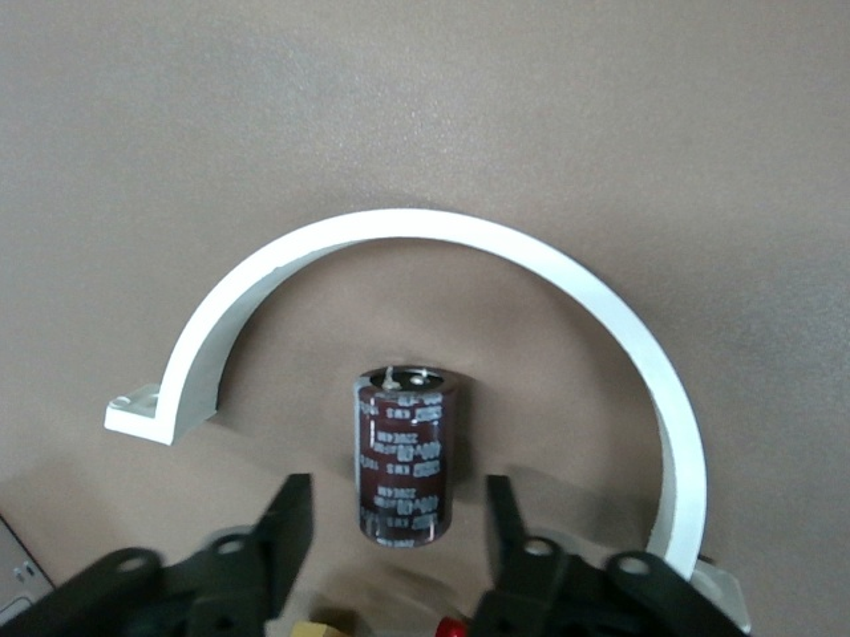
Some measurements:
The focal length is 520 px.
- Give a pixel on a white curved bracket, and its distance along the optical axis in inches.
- (x=438, y=232), 5.2 inches
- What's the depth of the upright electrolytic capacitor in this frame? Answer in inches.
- Its depth is about 5.5 inches.
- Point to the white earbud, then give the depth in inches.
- I can't answer that: there isn't a white earbud in the photo.
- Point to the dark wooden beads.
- I'd need a view that shows the dark wooden beads, and this one doesn't.
